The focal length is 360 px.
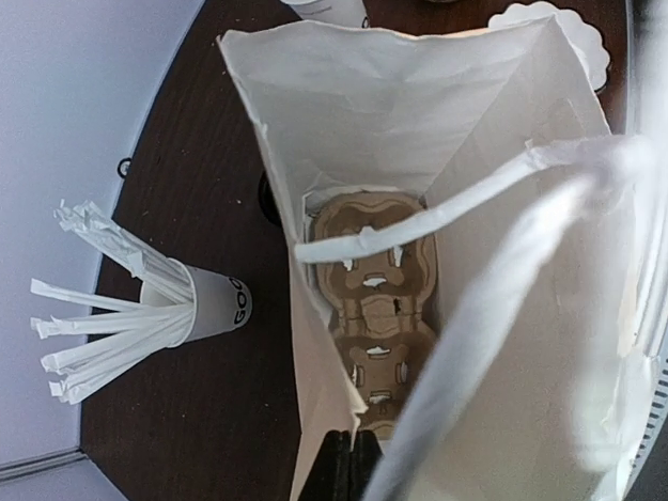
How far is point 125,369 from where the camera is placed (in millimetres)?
278

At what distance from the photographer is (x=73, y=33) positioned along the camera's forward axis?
0.41m

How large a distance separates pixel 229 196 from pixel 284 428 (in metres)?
0.30

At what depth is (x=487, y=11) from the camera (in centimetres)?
34.7

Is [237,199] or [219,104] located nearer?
[237,199]

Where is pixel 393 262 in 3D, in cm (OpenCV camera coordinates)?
(5.3, 1.0, 31.4)

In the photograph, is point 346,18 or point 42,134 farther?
point 42,134

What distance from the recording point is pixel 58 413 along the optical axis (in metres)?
0.54

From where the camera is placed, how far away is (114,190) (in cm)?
58.1

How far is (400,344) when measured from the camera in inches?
12.50

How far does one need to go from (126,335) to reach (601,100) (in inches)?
21.13

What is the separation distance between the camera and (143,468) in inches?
18.57

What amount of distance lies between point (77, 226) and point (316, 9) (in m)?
0.31

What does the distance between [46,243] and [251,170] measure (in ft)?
1.31

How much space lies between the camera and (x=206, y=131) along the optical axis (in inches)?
19.20

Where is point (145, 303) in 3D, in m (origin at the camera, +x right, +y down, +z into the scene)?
(-0.201, 0.056, 0.346)

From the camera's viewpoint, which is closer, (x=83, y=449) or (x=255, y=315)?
(x=255, y=315)
